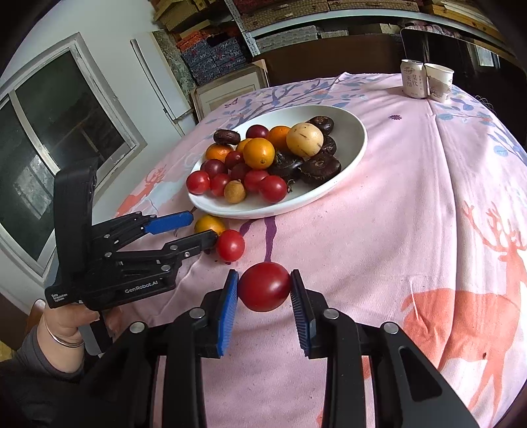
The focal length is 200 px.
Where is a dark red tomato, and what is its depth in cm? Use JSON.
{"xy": [263, 286], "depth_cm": 11.1}
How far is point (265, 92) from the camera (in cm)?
58.6
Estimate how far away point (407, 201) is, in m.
0.17
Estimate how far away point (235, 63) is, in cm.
112.5
